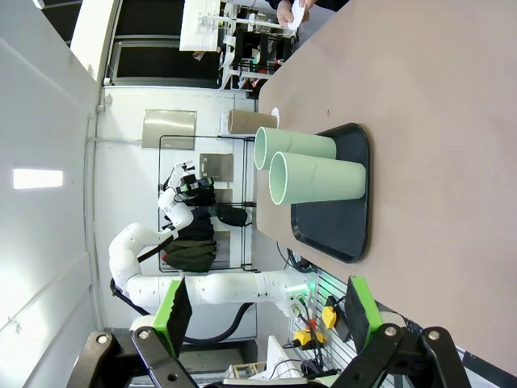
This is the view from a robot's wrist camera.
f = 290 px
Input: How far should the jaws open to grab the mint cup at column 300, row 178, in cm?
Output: approximately 7.1 cm
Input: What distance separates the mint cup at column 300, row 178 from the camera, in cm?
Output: approximately 44.4 cm
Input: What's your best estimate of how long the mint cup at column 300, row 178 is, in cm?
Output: approximately 17.0 cm
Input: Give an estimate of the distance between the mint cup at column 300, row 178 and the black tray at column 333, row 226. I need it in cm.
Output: approximately 21.2 cm
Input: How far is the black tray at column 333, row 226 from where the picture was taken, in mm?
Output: approximately 613 mm
